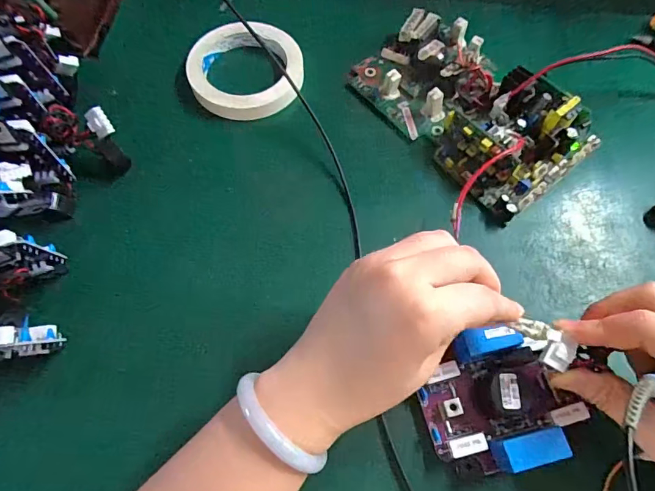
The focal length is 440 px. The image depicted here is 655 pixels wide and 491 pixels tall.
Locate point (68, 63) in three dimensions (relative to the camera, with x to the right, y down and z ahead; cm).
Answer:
(-21.4, -15.1, 36.5)

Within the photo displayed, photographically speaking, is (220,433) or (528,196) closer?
(220,433)

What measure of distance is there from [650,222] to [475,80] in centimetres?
18.0

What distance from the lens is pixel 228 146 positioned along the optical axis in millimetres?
407

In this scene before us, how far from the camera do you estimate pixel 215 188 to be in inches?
16.44

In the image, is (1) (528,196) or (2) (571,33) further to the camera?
(2) (571,33)

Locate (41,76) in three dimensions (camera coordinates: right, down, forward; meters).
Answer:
(-0.224, -0.132, 0.345)

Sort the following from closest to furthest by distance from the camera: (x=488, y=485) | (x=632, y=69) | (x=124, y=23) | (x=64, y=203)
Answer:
1. (x=488, y=485)
2. (x=64, y=203)
3. (x=632, y=69)
4. (x=124, y=23)

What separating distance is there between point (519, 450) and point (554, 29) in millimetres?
432

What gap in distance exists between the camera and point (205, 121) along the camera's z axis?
0.397 meters

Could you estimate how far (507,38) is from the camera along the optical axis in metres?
0.483

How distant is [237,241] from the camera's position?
44.3 centimetres

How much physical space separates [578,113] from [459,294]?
237mm

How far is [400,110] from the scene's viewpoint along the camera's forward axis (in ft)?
1.282

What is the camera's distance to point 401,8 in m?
0.480

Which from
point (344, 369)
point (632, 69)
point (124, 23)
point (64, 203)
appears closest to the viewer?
point (344, 369)

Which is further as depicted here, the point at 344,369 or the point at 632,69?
the point at 632,69

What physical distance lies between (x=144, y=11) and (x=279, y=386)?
0.436 m

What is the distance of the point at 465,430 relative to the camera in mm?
278

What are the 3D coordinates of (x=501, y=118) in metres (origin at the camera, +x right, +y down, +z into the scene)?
(0.146, -0.106, 0.369)

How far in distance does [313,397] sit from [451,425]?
0.112 metres

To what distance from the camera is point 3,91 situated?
1.010 feet

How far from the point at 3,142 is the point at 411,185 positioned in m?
0.297
